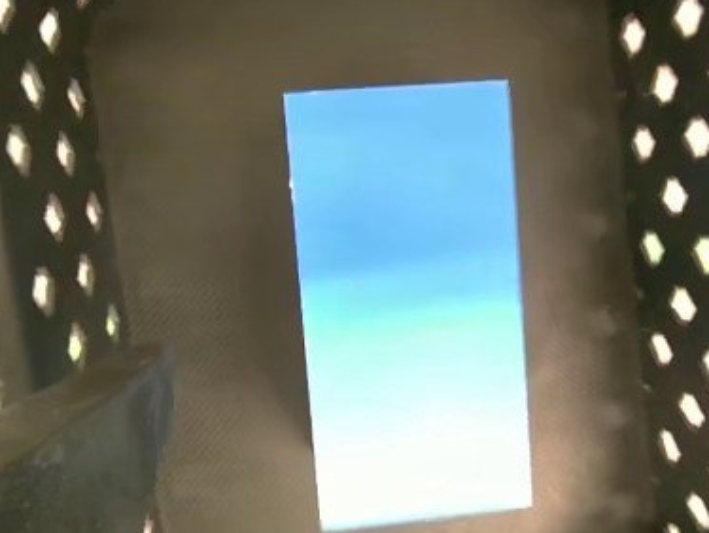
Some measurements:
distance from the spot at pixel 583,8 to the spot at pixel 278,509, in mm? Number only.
140

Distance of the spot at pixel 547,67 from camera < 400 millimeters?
yes

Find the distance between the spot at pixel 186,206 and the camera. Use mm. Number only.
172

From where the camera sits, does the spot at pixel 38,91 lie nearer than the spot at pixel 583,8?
yes

